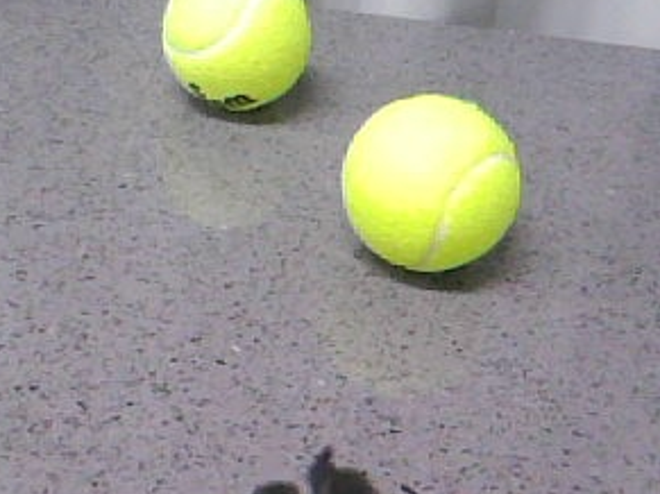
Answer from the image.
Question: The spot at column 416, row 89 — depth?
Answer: 22.0 inches

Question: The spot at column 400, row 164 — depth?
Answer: 15.6 inches

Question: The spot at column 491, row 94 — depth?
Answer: 22.3 inches

